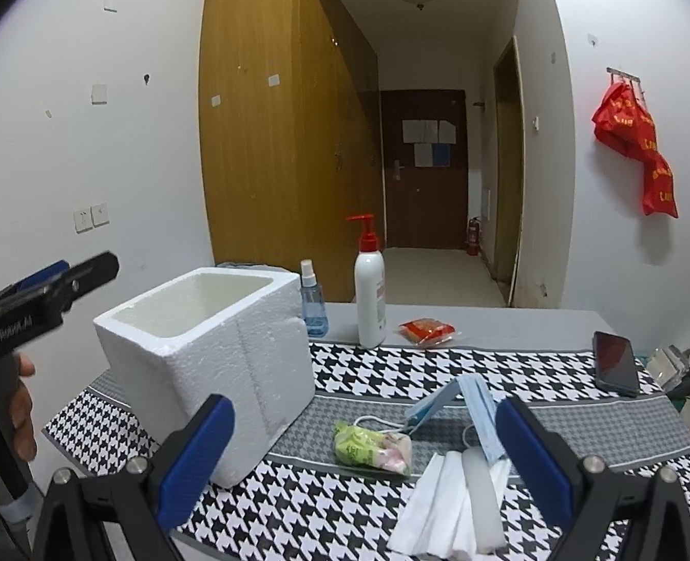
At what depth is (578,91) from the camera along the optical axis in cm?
87.1

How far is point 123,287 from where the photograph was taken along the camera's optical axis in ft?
3.70

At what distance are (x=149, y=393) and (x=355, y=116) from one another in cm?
268.9

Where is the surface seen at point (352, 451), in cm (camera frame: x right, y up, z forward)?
(0.6, -15.5, 25.7)

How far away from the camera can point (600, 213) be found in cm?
101.2

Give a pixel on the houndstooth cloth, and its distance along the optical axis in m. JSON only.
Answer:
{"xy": [338, 512], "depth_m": 0.221}

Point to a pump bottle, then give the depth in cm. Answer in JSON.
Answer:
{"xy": [370, 291], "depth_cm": 44.8}

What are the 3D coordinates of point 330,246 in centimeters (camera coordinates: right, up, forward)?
(-9.1, 21.9, 201.2)

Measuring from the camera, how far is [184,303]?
36.5 cm

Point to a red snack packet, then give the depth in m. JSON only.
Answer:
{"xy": [428, 331], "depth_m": 0.470}

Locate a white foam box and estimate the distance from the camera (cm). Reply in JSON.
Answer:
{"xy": [210, 358], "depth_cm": 22.1}

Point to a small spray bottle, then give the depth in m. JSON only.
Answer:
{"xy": [312, 306], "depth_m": 0.523}

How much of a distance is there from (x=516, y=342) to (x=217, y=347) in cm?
43.8

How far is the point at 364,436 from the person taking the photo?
27.3 cm

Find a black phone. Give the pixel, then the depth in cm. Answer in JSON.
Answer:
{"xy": [615, 363], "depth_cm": 33.0}

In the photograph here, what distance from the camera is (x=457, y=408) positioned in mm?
334

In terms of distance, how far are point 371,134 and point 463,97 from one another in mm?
1310

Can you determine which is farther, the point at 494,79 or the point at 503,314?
the point at 494,79

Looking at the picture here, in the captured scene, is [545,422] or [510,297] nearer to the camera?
[545,422]

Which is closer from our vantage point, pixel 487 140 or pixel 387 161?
pixel 487 140

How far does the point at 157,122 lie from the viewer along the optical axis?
1202 mm

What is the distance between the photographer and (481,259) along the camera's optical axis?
11.207ft

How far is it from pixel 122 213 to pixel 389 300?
1987 mm
